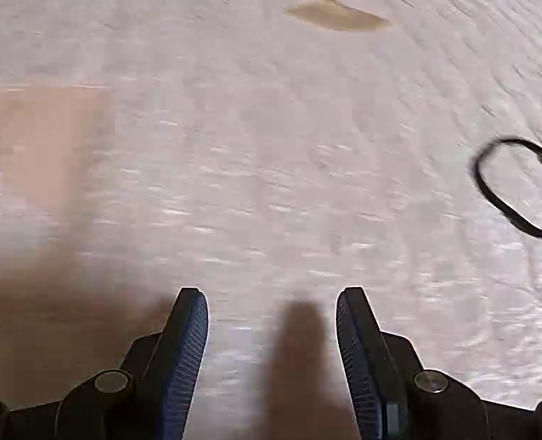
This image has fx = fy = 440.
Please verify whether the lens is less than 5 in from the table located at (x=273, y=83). no
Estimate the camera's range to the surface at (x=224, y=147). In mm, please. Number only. 189
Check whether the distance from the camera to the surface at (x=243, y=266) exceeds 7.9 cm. yes
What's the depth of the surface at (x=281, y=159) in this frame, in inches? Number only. 7.4
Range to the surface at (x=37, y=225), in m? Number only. 0.155
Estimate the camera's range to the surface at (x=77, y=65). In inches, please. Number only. 8.7
